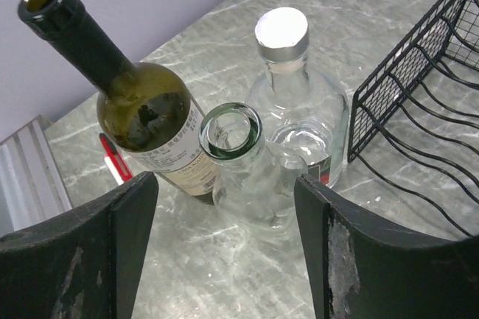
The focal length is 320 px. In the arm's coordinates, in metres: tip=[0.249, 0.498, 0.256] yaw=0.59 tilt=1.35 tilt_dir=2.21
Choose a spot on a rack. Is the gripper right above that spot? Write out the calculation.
Rack: pixel (447, 105)
Going straight down, the gripper lands at: (283, 254)
Offset right in the image: about 0.210 m
Offset up in the image: about 0.163 m
Image right, in the arm's axes = (cos(yaw), sin(yaw)) = (cos(0.59), sin(0.59)) = (0.831, 0.556)
Image up, in the arm's axes = (-sin(yaw), cos(yaw)) = (-0.556, 0.831)
Move = offset right * image right + offset up * image up = 0.210 * (0.831, 0.556) + 0.163 * (-0.556, 0.831) = (0.084, 0.252) m
Goal = tip + move = (0.249, 0.498) + (0.084, 0.252) = (0.333, 0.750) m
Distance to move = sqrt(0.084^2 + 0.252^2) = 0.266 m
Lined up (within 0.02 m)? 0.266 >= 0.02, so no
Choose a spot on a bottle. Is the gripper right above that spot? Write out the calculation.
Bottle: pixel (150, 116)
Going straight down, the gripper lands at: (283, 254)
Offset right in the image: about -0.070 m
Offset up in the image: about 0.072 m
Image right, in the arm's axes = (cos(yaw), sin(yaw)) = (cos(0.59), sin(0.59)) = (0.831, 0.556)
Image up, in the arm's axes = (-sin(yaw), cos(yaw)) = (-0.556, 0.831)
Move = offset right * image right + offset up * image up = -0.070 * (0.831, 0.556) + 0.072 * (-0.556, 0.831) = (-0.098, 0.021) m
Goal = tip + move = (0.249, 0.498) + (-0.098, 0.021) = (0.151, 0.519) m
Distance to move = sqrt((-0.098)^2 + 0.021^2) = 0.100 m
Lined up (within 0.02 m)? 0.100 >= 0.02, so no
